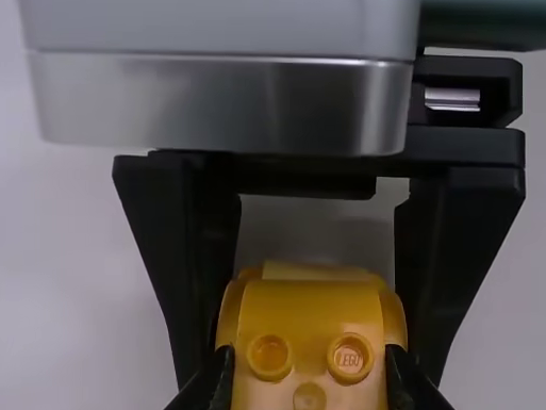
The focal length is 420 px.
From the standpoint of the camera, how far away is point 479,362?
5.59 inches

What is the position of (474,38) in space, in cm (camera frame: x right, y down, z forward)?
(3.2, -2.6, 6.4)

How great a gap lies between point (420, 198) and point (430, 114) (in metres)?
0.02

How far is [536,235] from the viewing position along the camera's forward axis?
17.1 cm

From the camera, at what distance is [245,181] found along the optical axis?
12.3 cm

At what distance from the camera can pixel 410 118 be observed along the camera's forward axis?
3.72 inches

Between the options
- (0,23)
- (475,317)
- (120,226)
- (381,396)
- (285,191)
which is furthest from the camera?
(0,23)

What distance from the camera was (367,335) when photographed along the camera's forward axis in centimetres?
8.8

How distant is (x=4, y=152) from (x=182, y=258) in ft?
0.45

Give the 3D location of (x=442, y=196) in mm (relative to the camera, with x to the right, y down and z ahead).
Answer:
(38, -2, 90)

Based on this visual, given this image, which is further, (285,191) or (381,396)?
(285,191)

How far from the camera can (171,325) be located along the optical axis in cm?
11.2

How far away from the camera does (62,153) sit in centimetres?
19.4

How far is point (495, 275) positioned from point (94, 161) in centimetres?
17.9

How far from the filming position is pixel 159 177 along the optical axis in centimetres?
9.8

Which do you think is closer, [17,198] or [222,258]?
[222,258]

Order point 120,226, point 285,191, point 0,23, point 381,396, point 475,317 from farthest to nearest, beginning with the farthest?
point 0,23 > point 120,226 > point 475,317 > point 285,191 > point 381,396

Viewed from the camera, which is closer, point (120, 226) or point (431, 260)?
point (431, 260)

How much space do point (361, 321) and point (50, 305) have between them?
0.393 feet

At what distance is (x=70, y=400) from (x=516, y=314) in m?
0.16

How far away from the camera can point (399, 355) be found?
0.08 meters

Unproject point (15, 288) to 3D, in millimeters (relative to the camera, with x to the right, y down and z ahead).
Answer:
(-95, 31, 158)

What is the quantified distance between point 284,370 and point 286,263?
35 mm
